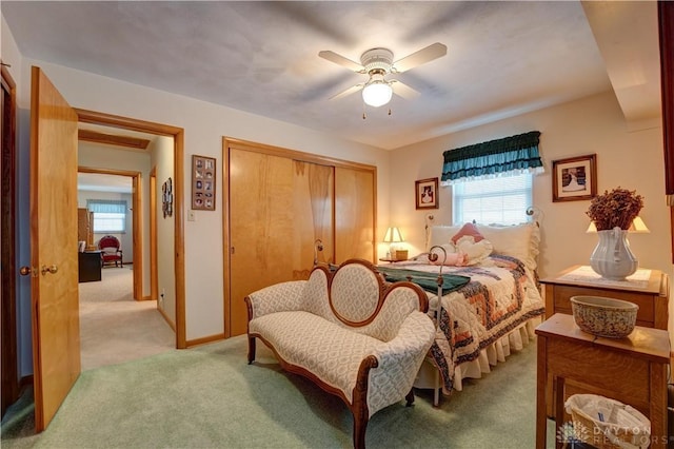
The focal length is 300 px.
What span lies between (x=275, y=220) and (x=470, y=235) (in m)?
2.32

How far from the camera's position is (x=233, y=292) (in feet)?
10.7

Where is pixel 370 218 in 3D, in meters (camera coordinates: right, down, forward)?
(0.53, -0.09, 4.76)

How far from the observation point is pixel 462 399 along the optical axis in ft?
6.51

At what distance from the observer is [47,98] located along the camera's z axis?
182 cm

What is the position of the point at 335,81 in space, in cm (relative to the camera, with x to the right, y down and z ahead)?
(-1, -128, 265)

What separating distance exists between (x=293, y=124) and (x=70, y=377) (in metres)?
3.18

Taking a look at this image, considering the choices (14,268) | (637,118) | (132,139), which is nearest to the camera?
(14,268)

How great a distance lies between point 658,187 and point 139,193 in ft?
21.7

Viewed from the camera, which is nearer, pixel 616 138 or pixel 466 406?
pixel 466 406

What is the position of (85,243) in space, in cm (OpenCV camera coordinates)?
(-687, 53, 810)

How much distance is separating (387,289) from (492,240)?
1.95m

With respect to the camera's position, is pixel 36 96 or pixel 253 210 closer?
pixel 36 96

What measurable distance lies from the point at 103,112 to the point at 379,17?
7.86ft

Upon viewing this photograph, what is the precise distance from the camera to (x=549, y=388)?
5.73 feet

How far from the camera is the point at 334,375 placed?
1.62 meters

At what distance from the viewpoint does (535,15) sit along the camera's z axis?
5.94ft

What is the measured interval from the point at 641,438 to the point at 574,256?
8.04 ft

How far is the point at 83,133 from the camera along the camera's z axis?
3.91 meters

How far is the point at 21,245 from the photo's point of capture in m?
2.13

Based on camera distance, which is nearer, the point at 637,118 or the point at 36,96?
the point at 36,96

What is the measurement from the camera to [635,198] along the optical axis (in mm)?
1693

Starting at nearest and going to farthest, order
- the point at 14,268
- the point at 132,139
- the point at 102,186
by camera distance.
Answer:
the point at 14,268 → the point at 132,139 → the point at 102,186
